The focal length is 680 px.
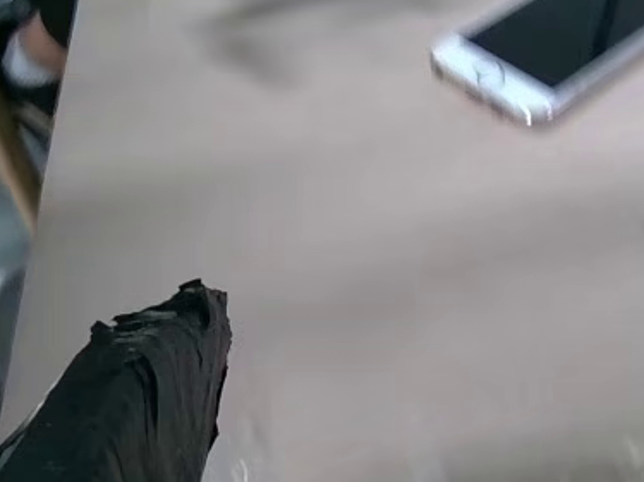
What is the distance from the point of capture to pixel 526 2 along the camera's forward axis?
269mm

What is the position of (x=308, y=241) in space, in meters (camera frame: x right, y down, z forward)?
(-0.004, 0.000, 0.209)

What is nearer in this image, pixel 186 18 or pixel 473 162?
pixel 473 162

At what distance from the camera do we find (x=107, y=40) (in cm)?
30.0

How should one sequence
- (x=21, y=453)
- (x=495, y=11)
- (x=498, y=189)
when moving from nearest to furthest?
1. (x=21, y=453)
2. (x=498, y=189)
3. (x=495, y=11)

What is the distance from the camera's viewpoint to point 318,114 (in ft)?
0.814

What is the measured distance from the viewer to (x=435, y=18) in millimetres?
278

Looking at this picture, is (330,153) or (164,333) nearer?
(164,333)

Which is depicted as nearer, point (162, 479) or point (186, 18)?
point (162, 479)

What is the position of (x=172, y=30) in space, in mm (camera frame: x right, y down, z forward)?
(-63, -89, 296)

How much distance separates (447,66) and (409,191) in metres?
0.061

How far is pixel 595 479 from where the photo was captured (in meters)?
0.150

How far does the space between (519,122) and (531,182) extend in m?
0.028

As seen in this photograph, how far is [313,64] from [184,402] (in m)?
0.205

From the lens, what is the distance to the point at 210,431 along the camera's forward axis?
0.320 ft

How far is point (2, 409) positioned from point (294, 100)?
140mm

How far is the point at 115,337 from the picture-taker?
0.079m

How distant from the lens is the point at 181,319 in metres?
0.088

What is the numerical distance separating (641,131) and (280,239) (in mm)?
125

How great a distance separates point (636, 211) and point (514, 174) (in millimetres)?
40

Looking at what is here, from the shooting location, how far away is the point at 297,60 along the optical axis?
0.270 metres

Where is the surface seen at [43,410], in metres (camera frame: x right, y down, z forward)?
(-0.027, 0.017, 0.067)

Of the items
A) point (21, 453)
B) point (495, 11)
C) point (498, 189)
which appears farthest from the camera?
point (495, 11)
